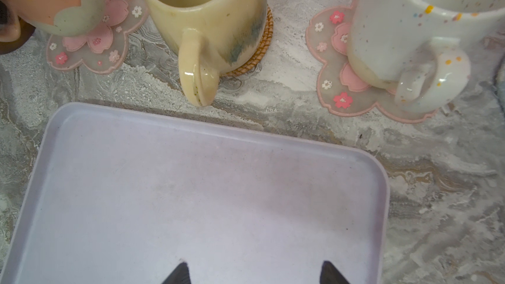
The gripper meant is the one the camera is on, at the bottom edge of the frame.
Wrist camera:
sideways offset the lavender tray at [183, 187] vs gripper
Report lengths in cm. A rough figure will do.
Left by 8cm.
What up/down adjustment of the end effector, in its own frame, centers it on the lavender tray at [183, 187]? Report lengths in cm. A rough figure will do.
Down by 3cm.
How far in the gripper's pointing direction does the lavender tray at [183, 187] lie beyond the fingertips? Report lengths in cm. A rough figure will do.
12cm.
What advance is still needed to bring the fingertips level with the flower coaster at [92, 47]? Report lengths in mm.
229mm.
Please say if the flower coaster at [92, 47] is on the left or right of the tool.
Left.
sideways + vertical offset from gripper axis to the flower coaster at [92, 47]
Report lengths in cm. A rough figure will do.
Left by 21cm; up by 10cm.
